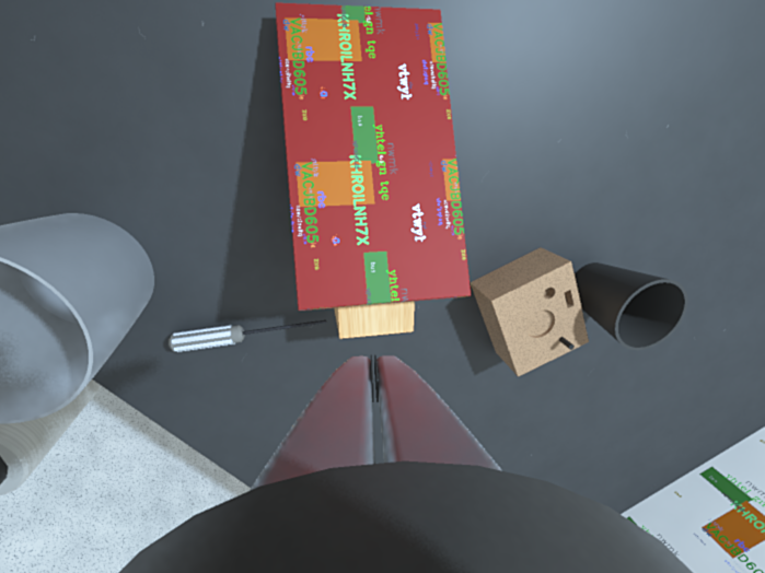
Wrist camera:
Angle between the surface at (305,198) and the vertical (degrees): 63
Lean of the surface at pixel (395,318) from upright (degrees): 90
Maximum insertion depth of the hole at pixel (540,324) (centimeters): 0.4
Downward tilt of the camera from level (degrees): 65
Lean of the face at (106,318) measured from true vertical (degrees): 2
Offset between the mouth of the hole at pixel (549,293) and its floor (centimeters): 0.9
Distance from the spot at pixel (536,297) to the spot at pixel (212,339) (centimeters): 32.1
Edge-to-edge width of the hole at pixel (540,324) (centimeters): 3.2
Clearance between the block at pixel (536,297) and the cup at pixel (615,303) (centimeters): 1.1
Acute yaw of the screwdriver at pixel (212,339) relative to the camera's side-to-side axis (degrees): 3
